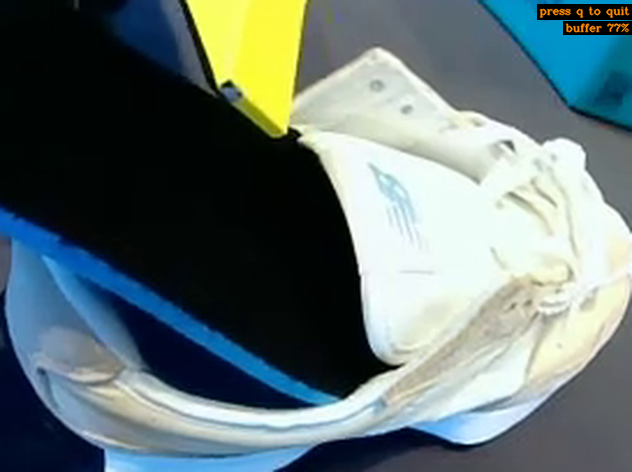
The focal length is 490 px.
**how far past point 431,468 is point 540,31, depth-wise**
24.7 centimetres

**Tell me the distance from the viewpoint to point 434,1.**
48.1 centimetres

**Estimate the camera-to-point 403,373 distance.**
10.8 centimetres

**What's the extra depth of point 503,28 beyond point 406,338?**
37.8 centimetres

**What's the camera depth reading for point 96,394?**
9.2 centimetres

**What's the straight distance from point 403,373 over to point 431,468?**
11.0 centimetres

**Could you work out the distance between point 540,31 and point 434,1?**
11.6 centimetres

